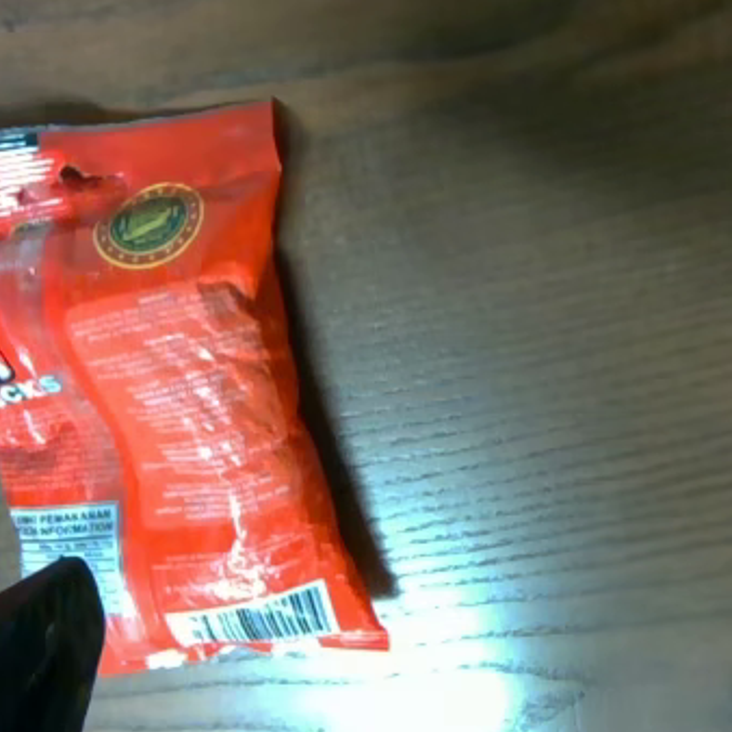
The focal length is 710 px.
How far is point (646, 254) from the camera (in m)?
0.202
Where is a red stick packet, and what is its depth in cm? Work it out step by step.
Location: (76, 237)
Opposite edges: (54, 129), (169, 663)
Apparent size = sqrt((169 - 54)**2 + (663 - 129)**2) = 546 px
True size ~ 15.0 cm
Depth = focal length * true size / apparent size = 710 * 15.0 / 546 = 19.5 cm
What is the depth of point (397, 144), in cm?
20.1
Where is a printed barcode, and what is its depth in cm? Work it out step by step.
Location: (286, 616)
Opposite edges: (178, 639), (330, 606)
Apparent size = sqrt((330 - 178)**2 + (639 - 606)**2) = 156 px
True size ~ 4.2 cm
Depth = focal length * true size / apparent size = 710 * 4.2 / 156 = 19.1 cm
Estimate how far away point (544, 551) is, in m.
0.215
